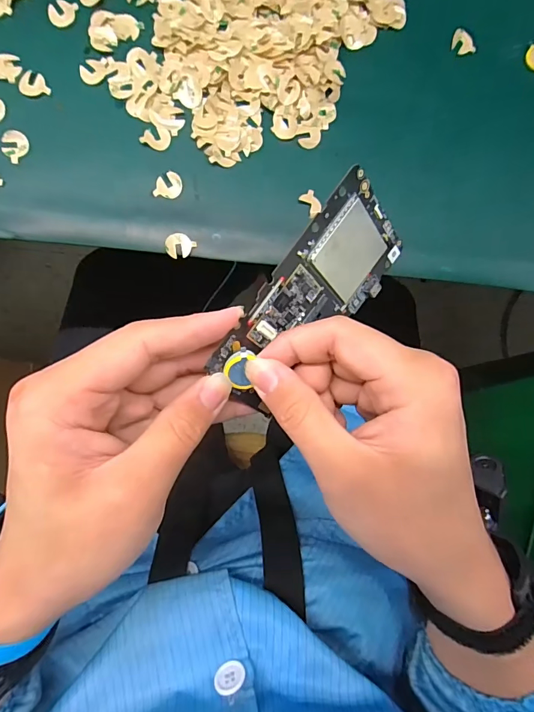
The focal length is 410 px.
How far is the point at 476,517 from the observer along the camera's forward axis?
0.197 m

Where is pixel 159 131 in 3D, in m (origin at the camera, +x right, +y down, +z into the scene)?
(-0.074, -0.155, 0.285)

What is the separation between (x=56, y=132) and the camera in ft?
0.931

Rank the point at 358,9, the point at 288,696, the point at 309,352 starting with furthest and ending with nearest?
the point at 358,9 → the point at 288,696 → the point at 309,352

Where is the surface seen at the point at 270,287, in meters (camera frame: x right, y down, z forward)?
(0.002, -0.032, 0.196)

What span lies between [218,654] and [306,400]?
20.5 centimetres

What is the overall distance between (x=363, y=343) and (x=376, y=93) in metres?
0.226

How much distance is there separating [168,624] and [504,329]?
3.590ft

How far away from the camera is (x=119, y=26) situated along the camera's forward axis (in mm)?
287

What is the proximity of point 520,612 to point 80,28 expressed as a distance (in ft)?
1.449

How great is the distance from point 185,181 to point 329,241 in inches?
5.35

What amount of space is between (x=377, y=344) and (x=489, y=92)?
0.854 ft

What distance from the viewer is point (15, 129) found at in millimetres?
279

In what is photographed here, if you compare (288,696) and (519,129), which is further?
(519,129)

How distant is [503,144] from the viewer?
11.93 inches

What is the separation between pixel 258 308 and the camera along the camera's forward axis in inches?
7.73

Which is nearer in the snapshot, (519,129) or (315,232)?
(315,232)

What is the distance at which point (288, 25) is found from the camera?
290mm

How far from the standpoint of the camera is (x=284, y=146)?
0.293 m

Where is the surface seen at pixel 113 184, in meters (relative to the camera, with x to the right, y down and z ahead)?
(-0.106, -0.119, 0.285)

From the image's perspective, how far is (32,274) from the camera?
994 millimetres

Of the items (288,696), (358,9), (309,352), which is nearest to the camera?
(309,352)

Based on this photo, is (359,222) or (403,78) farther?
(403,78)
